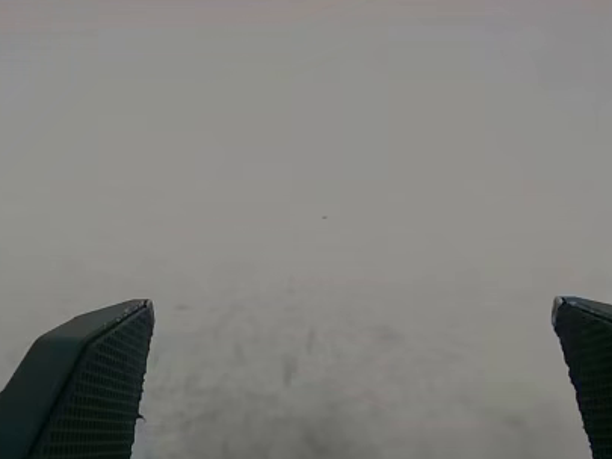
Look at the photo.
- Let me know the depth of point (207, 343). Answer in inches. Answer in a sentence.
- The distance between the lens and point (207, 343) is 7.1 in.
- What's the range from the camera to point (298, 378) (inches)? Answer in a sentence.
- The camera sees point (298, 378) at a depth of 6.6 in.
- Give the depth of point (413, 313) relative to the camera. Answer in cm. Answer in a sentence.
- The camera sees point (413, 313) at a depth of 18.7 cm.
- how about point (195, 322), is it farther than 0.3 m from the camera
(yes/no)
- no
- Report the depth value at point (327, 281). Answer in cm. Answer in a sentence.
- From the viewpoint of this photo, point (327, 281) is 20.1 cm away.
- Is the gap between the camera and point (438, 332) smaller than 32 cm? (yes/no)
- yes
